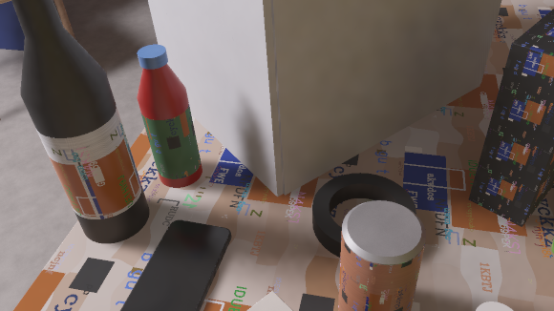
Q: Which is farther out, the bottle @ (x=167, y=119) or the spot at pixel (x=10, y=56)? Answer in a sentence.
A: Between the bottle @ (x=167, y=119) and the spot at pixel (x=10, y=56), the object deeper in the scene is the spot at pixel (x=10, y=56).
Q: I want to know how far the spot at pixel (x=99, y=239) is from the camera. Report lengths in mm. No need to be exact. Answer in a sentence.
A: The distance from the camera to the spot at pixel (x=99, y=239) is 547 millimeters.
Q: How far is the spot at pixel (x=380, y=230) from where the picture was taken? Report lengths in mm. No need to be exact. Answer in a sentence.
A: The spot at pixel (x=380, y=230) is at a depth of 386 millimeters.
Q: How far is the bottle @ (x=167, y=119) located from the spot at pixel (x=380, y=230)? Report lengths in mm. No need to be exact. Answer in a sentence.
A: As the crow flies, the bottle @ (x=167, y=119) to the spot at pixel (x=380, y=230) is 276 millimeters.
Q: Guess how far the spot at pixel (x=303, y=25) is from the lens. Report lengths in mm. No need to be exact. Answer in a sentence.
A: Seen from the camera, the spot at pixel (x=303, y=25) lies at a depth of 469 millimeters.
